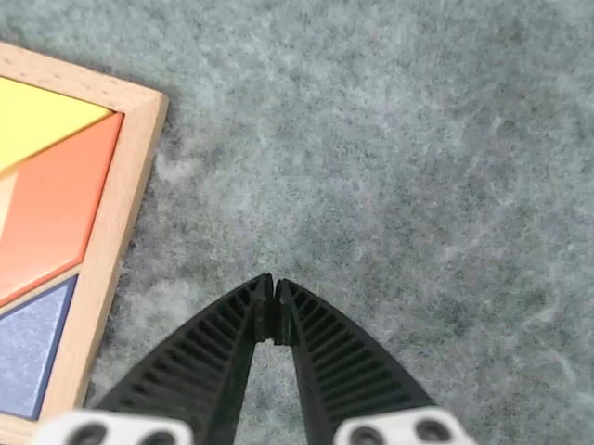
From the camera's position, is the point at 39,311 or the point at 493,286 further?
the point at 493,286

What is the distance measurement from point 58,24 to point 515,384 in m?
0.204

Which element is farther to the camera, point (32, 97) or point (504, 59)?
point (504, 59)

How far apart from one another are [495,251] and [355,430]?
0.343ft

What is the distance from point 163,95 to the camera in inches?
5.32

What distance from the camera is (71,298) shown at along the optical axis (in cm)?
13.4

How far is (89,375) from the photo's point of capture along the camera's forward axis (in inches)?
5.50

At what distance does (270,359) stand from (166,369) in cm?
6.3

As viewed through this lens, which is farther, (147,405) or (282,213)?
(282,213)

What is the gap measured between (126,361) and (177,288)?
30 mm

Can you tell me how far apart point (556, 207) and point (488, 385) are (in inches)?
2.77

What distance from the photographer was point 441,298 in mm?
153

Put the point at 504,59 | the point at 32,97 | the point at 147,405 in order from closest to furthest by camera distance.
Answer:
the point at 147,405, the point at 32,97, the point at 504,59

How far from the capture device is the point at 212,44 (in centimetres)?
14.3

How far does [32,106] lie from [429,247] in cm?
13.9

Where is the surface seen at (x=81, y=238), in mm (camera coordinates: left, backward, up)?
(71, -134, -5)

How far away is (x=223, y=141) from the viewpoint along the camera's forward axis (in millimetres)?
144

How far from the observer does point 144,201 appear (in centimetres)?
14.3

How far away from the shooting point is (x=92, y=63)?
140 millimetres

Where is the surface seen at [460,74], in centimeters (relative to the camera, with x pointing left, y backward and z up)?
(-5.6, -15.1, 5.3)

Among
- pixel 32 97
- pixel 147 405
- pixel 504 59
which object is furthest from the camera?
pixel 504 59

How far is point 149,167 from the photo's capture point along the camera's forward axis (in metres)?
0.141

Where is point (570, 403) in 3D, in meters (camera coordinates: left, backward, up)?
(-0.100, -0.158, -0.069)
